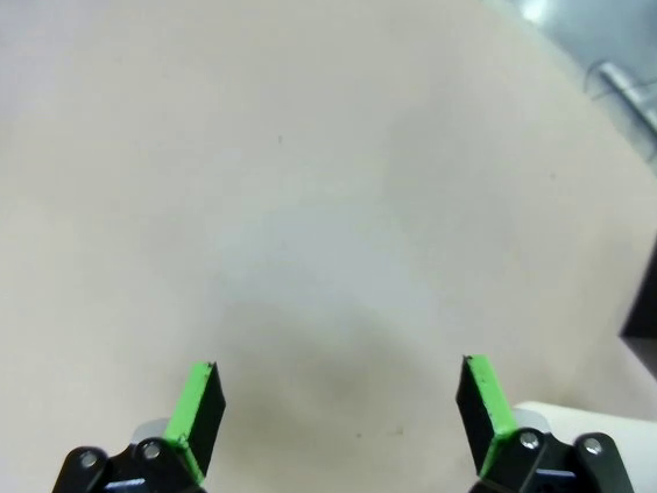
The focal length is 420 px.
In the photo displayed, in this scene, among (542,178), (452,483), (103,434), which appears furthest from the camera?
(542,178)

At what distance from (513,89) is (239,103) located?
20.5 cm

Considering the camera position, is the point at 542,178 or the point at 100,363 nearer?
the point at 100,363

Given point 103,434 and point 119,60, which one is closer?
point 103,434

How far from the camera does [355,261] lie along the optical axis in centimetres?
25.8

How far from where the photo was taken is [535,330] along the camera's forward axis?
10.61 inches

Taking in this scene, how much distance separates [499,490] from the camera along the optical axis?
7.5 centimetres

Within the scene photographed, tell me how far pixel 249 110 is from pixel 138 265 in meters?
0.12

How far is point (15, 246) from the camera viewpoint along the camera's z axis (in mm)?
229

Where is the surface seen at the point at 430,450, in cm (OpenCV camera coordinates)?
(6.7, 13.2, 24.9)

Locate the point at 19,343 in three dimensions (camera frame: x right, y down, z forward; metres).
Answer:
(-0.204, 0.062, 0.222)

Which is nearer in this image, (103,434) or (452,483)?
(103,434)

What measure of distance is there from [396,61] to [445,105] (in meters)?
0.05

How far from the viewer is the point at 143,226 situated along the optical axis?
0.799 feet

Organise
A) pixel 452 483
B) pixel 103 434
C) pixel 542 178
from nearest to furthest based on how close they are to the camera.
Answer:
pixel 103 434 → pixel 452 483 → pixel 542 178

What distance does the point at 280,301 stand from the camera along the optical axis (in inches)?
9.81

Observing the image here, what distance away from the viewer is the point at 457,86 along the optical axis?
28.5 centimetres

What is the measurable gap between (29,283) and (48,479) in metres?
0.14

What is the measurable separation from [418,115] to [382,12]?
0.09m

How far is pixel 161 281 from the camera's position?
241mm

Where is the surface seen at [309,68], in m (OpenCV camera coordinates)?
(-0.012, -0.121, 0.271)

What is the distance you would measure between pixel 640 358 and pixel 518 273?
0.15 metres

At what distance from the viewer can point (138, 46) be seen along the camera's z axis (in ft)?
0.84
